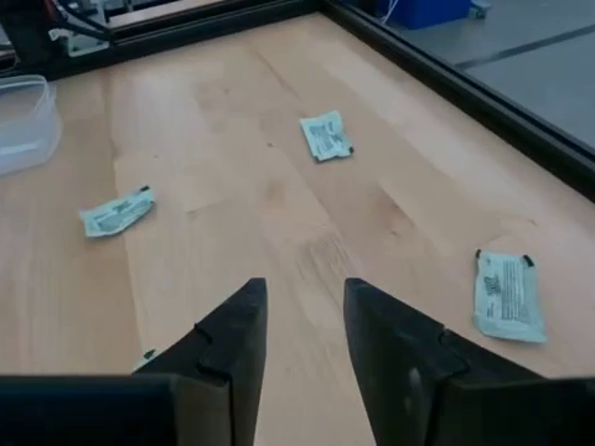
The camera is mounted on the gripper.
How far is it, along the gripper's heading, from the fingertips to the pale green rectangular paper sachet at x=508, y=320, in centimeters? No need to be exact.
Approximately 9 centimeters.
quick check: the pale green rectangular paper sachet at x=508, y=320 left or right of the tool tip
Right.
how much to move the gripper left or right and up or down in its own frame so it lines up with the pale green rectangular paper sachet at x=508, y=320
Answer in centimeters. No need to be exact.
12 centimeters to the right, 7 centimeters down.
